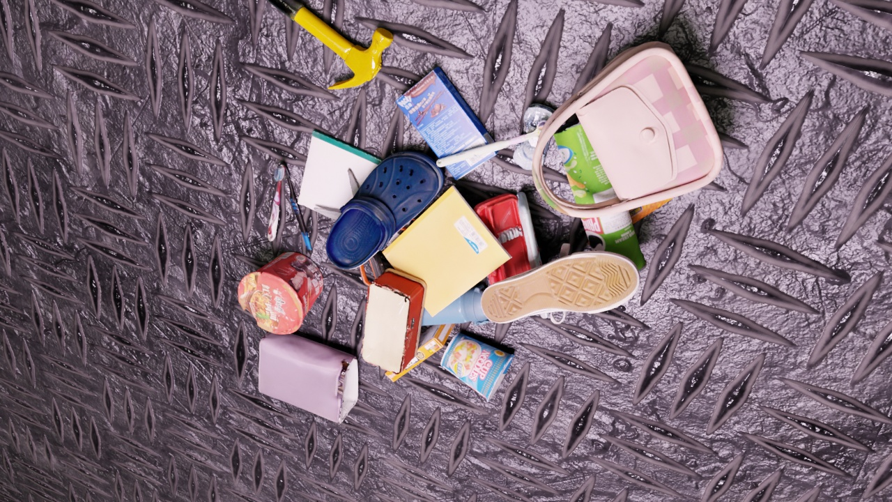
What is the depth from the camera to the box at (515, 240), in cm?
101.3
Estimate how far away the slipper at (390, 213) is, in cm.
104.1
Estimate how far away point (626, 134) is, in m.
0.793
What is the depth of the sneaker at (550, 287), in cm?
93.9
